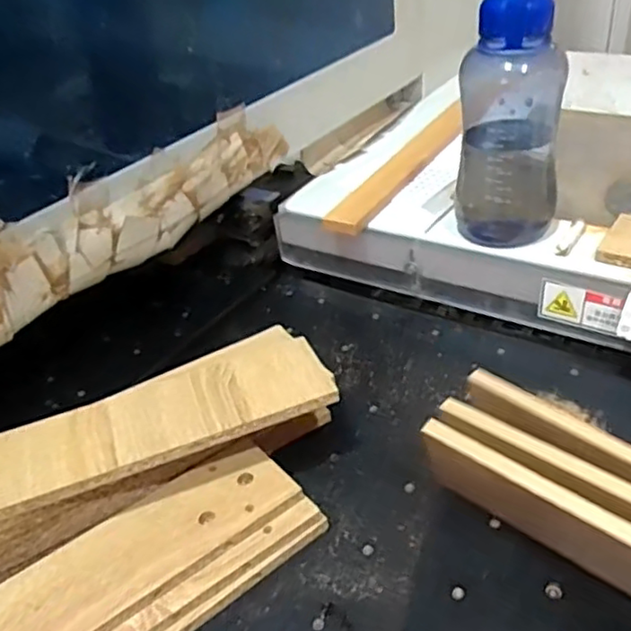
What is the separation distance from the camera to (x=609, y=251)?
648 mm

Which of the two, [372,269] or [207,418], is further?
[372,269]

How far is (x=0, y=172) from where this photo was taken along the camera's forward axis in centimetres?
54.7

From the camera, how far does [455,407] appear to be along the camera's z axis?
20.89 inches

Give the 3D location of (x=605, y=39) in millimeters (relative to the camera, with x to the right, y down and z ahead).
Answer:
(842, -796, 1889)

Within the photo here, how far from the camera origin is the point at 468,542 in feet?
1.745

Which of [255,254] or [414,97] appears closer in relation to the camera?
[255,254]

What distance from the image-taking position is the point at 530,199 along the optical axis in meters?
0.685

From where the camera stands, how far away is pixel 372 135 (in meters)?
0.976

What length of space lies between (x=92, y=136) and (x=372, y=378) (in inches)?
22.07

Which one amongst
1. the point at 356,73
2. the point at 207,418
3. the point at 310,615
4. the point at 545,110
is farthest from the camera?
the point at 356,73

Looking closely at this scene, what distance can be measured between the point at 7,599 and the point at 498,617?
374 mm

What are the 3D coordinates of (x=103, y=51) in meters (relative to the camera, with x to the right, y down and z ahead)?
(-0.281, -0.351, 0.906)

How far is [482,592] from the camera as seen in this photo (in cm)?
49.3

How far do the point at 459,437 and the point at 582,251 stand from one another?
281 mm

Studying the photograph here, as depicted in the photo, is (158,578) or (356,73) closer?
(158,578)

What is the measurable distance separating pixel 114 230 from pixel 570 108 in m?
0.696

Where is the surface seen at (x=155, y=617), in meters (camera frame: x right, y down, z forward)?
(-0.120, 0.228, 0.482)

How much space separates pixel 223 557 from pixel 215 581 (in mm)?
19

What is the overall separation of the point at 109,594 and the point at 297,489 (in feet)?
0.550

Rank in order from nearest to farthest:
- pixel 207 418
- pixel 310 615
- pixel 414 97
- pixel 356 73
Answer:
pixel 310 615, pixel 207 418, pixel 356 73, pixel 414 97

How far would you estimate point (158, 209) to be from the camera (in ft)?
2.207

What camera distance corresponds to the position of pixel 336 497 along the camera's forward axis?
1.916 feet
